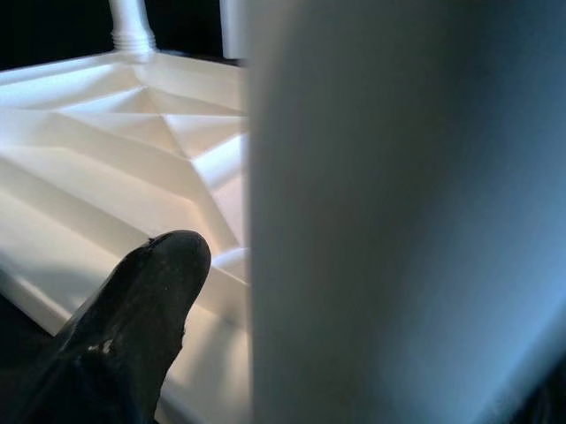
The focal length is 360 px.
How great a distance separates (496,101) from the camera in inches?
3.64

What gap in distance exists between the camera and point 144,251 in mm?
76

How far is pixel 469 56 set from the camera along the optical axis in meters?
0.094

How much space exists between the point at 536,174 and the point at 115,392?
106 mm

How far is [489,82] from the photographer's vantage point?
3.67 inches

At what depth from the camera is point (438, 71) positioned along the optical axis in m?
0.097

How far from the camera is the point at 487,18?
9.4 centimetres

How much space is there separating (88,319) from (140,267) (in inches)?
0.48

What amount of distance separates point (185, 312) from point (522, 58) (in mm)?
109

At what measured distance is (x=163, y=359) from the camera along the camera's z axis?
0.242 feet

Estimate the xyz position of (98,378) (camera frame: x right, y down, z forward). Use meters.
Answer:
(-0.031, 0.029, 0.060)

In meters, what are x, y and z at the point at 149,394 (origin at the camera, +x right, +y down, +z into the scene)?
(-0.025, 0.035, 0.067)

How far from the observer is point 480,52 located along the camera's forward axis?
94 millimetres

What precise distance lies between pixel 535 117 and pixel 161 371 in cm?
10.8

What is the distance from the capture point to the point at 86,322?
6.3 centimetres

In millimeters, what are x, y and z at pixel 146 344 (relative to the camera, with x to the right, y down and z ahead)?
(-26, 26, 68)
